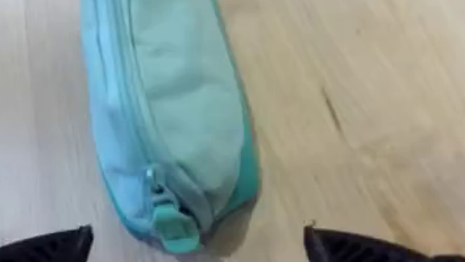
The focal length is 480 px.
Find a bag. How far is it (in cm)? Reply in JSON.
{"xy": [162, 85], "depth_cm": 20.9}
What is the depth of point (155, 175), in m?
0.198
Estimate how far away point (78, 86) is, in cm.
32.7
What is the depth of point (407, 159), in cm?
25.4
